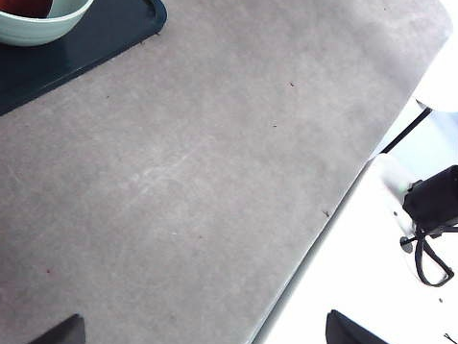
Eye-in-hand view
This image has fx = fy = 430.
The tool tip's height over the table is 7.6 inches.
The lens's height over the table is 12.0 inches.
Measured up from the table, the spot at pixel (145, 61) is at 0.0 inches.
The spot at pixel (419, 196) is 0.9 inches above the table.
